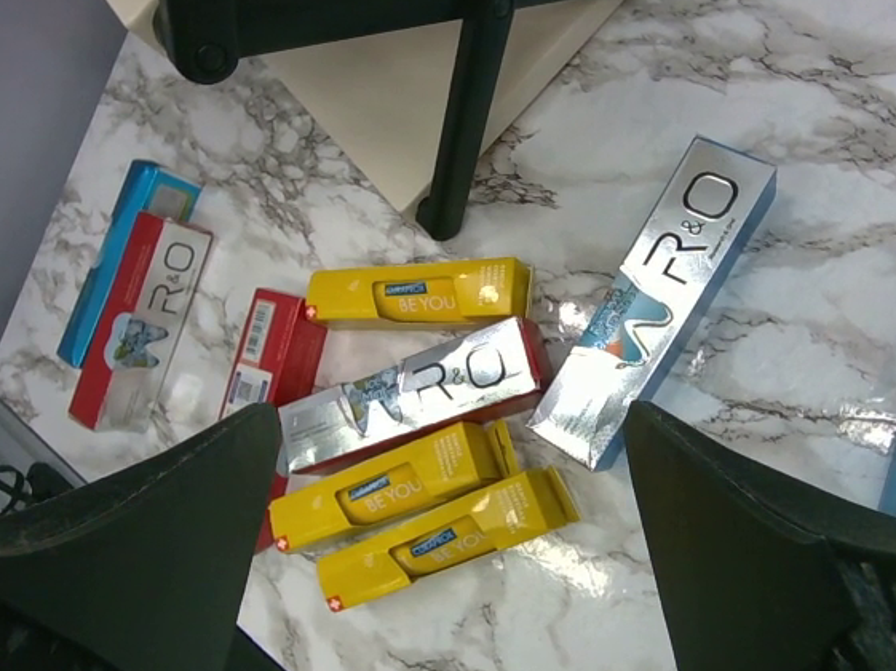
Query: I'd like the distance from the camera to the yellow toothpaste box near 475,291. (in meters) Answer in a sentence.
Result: The yellow toothpaste box near 475,291 lies at roughly 0.389 m from the camera.
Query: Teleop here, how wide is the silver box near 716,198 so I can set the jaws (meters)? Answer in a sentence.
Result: From the image, the width of the silver box near 716,198 is estimated at 0.048 m.
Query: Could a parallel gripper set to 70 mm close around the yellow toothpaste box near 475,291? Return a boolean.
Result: True
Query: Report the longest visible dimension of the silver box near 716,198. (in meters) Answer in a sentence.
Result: The estimate for the length of the silver box near 716,198 is 0.183 m.
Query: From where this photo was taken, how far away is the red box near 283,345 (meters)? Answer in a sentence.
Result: The red box near 283,345 is at a depth of 0.443 m.
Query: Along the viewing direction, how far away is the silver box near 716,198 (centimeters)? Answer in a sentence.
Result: The camera sees the silver box near 716,198 at a depth of 32.9 cm.
